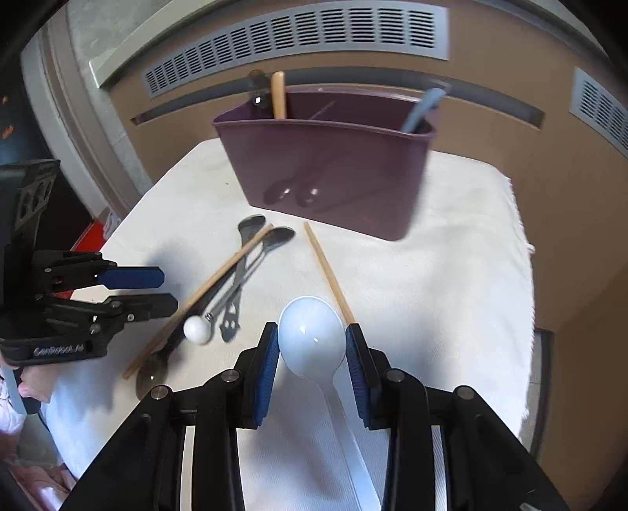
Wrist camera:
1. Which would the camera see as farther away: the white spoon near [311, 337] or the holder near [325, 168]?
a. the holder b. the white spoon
a
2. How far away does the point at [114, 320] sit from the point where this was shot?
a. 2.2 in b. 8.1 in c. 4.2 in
c
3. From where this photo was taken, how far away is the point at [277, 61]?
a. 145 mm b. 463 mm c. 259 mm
c
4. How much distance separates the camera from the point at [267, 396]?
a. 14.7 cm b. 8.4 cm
b
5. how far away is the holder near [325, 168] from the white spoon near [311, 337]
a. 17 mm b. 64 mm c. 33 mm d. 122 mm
d
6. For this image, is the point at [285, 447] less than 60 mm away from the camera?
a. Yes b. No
b
